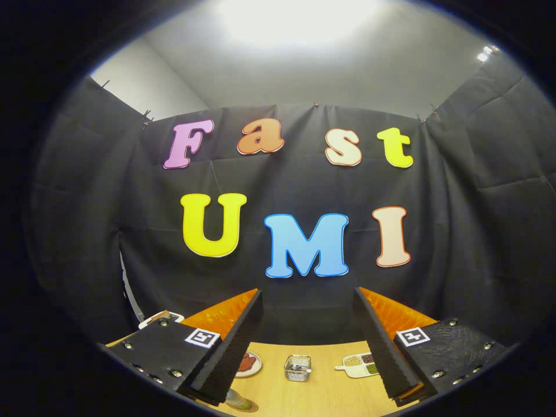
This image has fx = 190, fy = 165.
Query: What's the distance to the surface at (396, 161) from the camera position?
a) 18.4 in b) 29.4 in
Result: b
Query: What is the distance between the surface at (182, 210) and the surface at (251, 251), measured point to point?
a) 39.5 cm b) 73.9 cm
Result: a
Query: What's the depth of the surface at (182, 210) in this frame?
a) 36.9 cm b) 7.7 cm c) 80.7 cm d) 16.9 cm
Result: c
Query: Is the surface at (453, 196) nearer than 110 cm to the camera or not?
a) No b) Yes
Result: b
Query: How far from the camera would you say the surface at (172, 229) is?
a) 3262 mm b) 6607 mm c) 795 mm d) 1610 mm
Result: c
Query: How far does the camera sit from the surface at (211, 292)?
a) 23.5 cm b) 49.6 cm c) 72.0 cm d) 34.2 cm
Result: c
